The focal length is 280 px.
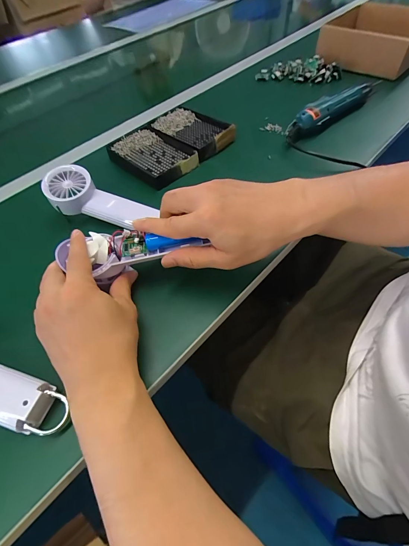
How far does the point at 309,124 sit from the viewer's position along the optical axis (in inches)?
18.89

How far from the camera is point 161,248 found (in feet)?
1.015

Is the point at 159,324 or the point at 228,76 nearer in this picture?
the point at 159,324

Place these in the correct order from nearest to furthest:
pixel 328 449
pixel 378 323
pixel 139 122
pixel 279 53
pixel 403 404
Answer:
pixel 403 404, pixel 328 449, pixel 378 323, pixel 139 122, pixel 279 53

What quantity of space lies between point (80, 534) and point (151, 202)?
41.7 centimetres

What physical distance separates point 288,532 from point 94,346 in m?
0.885

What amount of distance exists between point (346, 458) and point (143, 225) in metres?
0.361

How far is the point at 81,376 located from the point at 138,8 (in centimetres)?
158.9

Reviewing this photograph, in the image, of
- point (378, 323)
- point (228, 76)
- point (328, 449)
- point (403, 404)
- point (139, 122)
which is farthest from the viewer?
point (228, 76)

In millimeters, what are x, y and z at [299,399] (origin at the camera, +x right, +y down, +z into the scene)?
(125, 166, 371)

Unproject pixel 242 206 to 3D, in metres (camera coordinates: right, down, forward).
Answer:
(0.034, -0.060, 0.255)

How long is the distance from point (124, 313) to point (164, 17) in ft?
4.215

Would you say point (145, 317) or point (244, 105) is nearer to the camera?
point (145, 317)

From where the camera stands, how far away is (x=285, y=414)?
0.380m

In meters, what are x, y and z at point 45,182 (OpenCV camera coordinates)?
(-0.207, -0.117, 0.367)

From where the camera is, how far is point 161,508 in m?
0.185

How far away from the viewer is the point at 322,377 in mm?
387

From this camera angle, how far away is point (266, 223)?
10.13 inches

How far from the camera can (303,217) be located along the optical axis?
261 mm

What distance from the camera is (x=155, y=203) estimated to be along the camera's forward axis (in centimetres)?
44.5

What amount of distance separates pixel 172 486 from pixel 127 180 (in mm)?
439

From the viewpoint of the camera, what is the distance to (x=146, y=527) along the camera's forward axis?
0.178 metres

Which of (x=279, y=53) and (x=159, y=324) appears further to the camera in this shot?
(x=279, y=53)
